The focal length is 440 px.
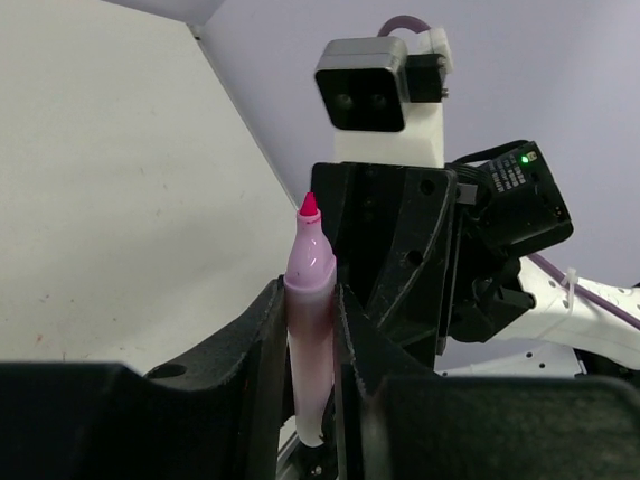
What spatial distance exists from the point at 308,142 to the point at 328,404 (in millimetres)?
734

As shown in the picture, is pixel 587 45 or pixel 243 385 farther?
pixel 587 45

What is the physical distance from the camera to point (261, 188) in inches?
30.76

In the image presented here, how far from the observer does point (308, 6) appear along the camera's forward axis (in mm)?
797

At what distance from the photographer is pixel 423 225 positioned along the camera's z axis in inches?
7.50

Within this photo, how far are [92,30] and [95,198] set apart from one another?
0.953 feet

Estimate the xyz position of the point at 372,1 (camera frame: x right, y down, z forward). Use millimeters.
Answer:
(90, -410, 747)

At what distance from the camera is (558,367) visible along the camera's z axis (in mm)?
478

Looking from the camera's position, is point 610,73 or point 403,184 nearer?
point 403,184

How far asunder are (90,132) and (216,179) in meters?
0.197

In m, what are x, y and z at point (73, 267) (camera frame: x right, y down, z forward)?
(-0.253, 0.029, 0.452)

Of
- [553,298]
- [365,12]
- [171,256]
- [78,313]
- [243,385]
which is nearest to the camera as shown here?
[243,385]

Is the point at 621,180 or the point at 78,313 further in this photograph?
the point at 621,180

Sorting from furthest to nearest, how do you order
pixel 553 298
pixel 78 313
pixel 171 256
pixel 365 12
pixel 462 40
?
pixel 365 12
pixel 462 40
pixel 171 256
pixel 78 313
pixel 553 298

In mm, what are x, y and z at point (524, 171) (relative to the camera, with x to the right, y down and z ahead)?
(123, -41, 260)

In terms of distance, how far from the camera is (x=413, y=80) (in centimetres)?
20.0

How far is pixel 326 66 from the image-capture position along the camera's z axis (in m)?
0.205

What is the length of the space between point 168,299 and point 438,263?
0.409 meters

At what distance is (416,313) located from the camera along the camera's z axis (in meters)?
0.198

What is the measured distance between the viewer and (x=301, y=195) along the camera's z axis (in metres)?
0.894

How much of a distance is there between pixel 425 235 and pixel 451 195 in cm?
2.2

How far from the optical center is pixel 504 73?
27.04 inches
